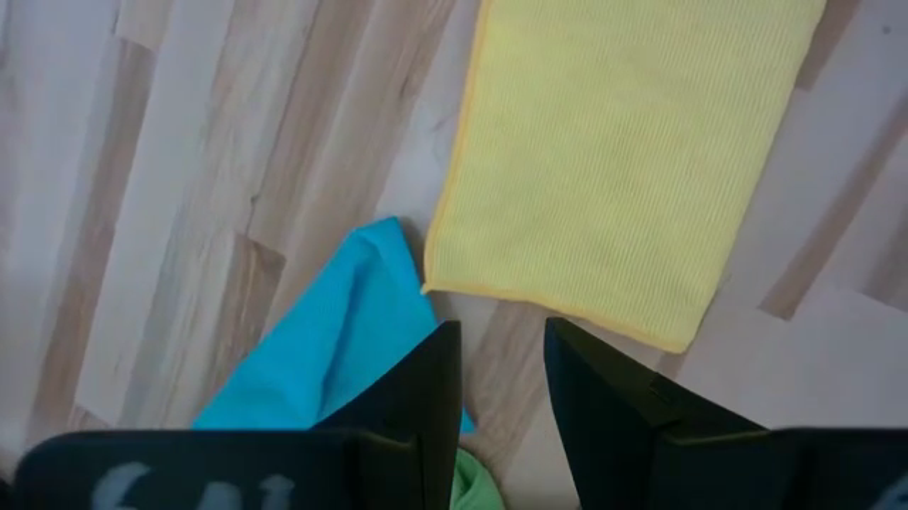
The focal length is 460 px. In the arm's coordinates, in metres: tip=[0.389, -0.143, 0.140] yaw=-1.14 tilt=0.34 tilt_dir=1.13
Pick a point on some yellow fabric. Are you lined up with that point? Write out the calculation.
Yellow fabric: at (629, 91)
Where the gripper would land: (536, 271)
Error right in the image ≈ 0.044 m
Error up in the image ≈ 0.092 m
Image right, in the arm's axes = (cos(yaw), sin(yaw)) = (cos(-1.14), sin(-1.14)) = (0.418, -0.909)
Image up, in the arm's axes = (-sin(yaw), cos(yaw)) = (0.909, 0.418)
Move = error right × image right + error up × image up = 0.044 × (0.418, -0.909) + 0.092 × (0.909, 0.418) = (0.102, -0.002) m
Goal = tip + move = (0.389, -0.143) + (0.102, -0.002) = (0.491, -0.145) m
Length of the move = √(0.102² + (-0.002)²) = 0.102 m
Lined up (within 0.02 m)? 0.102 ≥ 0.02, so no
